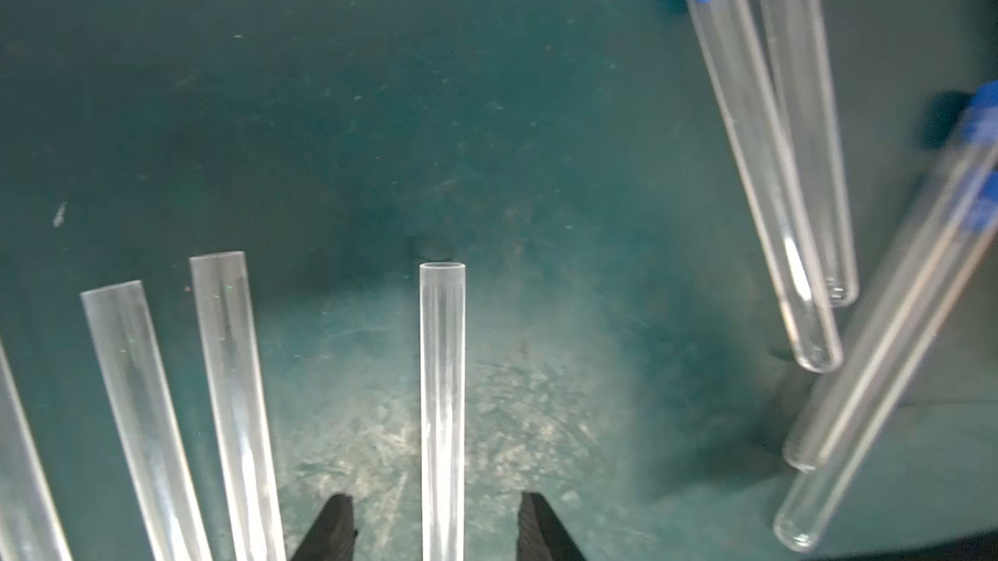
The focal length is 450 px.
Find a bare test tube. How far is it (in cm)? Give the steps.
Position in the image: (220, 275)
Endpoints: (218, 438), (268, 431)
Apparent size = √((268 - 218)² + (438 - 431)²) = 50 px
Physical size ≈ 1.6 cm
Distance from the camera = focal length × physical size / apparent size = 450 × 1.6 / 50 = 14.4 cm
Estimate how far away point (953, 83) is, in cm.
17.5
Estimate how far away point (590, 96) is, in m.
0.155
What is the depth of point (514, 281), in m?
0.159
